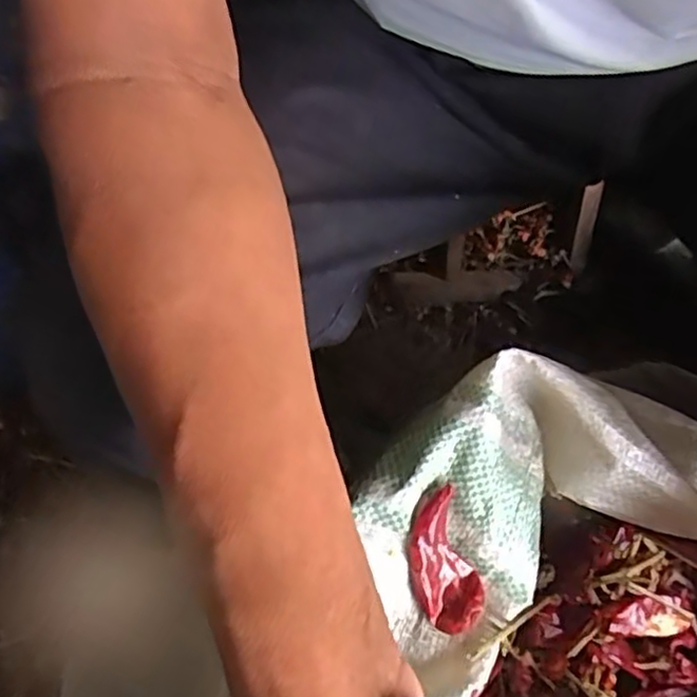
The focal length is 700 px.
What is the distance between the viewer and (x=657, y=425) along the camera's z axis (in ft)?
1.357

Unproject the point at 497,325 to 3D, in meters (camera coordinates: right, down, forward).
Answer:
(0.170, -0.026, 0.799)

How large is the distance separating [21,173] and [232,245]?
17.8 cm

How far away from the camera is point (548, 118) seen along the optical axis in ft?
1.371

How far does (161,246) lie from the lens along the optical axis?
0.234 meters

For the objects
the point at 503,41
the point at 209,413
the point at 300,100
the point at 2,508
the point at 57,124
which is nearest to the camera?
the point at 209,413

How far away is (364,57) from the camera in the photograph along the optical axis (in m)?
0.379

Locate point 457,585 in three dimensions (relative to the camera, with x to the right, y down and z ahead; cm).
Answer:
(5.7, 12.4, 36.9)

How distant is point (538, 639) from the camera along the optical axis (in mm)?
400

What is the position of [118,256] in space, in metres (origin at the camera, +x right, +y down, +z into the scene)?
(-0.077, -0.031, 0.235)

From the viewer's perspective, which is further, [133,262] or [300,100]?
[300,100]

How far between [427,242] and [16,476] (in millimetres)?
530

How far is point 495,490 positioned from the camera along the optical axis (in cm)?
36.4

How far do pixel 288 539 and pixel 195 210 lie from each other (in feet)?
0.376

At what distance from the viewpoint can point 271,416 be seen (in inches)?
8.86

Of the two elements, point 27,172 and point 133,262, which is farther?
point 27,172

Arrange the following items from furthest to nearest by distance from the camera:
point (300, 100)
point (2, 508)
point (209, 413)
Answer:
point (2, 508)
point (300, 100)
point (209, 413)

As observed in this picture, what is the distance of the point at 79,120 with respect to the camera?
0.245 m

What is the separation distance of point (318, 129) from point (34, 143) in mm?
147

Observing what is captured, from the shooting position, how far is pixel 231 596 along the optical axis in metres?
0.195

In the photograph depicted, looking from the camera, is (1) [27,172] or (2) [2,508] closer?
(1) [27,172]

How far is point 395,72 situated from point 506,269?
45.9 centimetres

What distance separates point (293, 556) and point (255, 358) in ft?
0.216
